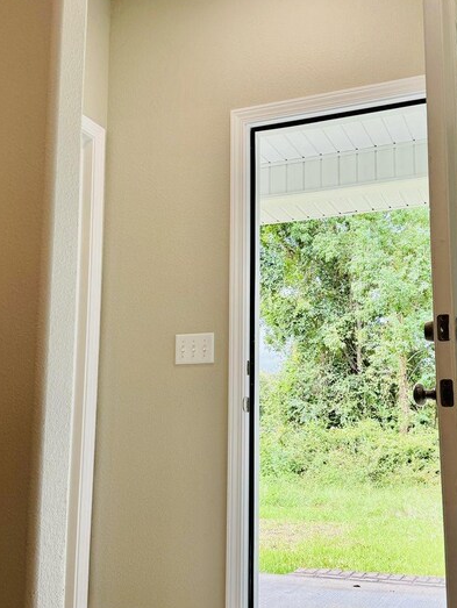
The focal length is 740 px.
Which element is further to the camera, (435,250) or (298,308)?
(298,308)

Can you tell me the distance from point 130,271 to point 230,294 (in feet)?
1.50

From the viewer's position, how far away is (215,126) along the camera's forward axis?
2854 millimetres

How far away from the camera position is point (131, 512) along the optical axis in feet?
8.94

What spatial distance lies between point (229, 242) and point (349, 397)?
14.9 ft

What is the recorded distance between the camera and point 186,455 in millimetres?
2668

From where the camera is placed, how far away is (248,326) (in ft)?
8.72

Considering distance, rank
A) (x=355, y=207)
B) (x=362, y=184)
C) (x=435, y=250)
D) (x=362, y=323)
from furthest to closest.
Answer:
1. (x=362, y=323)
2. (x=355, y=207)
3. (x=362, y=184)
4. (x=435, y=250)

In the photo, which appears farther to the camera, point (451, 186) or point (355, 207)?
point (355, 207)

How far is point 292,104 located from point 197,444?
4.23ft

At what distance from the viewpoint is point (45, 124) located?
1.61 metres

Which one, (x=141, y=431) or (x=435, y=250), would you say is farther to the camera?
(x=141, y=431)

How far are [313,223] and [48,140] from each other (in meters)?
6.08

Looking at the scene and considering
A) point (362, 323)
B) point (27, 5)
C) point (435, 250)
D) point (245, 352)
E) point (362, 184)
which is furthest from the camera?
point (362, 323)

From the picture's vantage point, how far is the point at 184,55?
9.78ft

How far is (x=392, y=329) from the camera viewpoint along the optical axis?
7.04m

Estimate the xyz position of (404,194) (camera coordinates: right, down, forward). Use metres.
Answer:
(1.20, -0.75, 5.03)

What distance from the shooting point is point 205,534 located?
8.49 ft

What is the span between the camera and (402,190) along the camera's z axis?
15.9 feet

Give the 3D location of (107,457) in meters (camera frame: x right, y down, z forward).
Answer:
(-0.46, 0.58, 2.80)

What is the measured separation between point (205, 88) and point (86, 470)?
153cm

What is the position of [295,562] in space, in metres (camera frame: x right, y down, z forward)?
(0.50, 1.92, 5.46)

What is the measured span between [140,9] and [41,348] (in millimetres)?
2057
